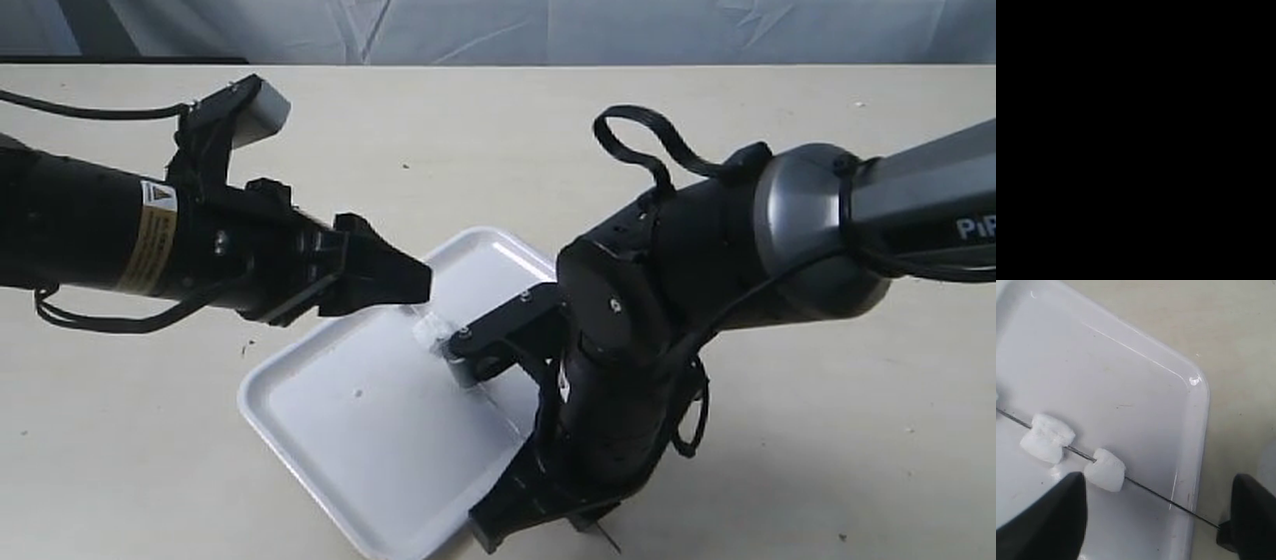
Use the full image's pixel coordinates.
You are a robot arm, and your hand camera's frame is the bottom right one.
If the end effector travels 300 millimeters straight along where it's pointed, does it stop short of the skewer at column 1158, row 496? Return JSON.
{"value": false}

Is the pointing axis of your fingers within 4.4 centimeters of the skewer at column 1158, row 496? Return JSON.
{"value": false}

